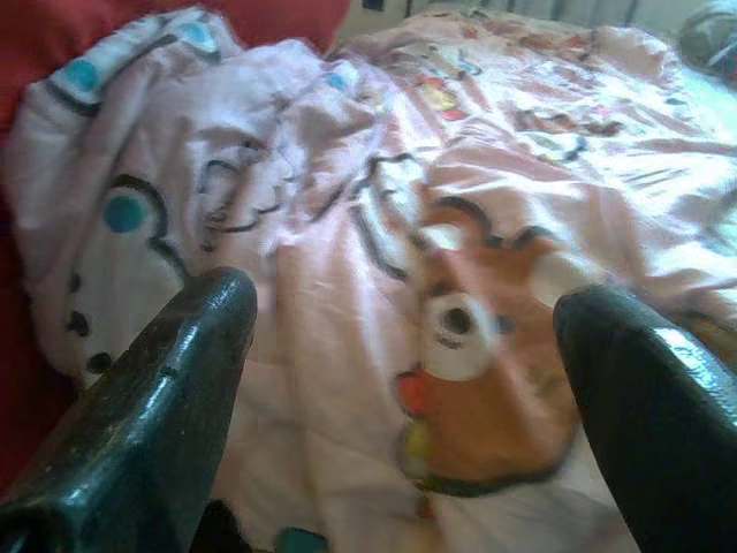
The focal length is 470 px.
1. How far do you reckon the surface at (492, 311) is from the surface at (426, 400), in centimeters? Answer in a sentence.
The 3D distance between the surface at (492, 311) and the surface at (426, 400) comes to 6.9 cm.
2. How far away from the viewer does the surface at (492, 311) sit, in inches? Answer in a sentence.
From where the picture was taken, the surface at (492, 311) is about 11.4 in away.
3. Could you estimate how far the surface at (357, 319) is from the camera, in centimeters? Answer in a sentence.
The estimated depth of the surface at (357, 319) from the camera is 30.6 cm.
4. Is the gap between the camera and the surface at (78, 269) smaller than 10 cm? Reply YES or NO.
NO
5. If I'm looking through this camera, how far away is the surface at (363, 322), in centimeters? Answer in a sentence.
The range from the camera to the surface at (363, 322) is 30.5 cm.
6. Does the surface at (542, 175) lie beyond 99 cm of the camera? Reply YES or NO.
NO
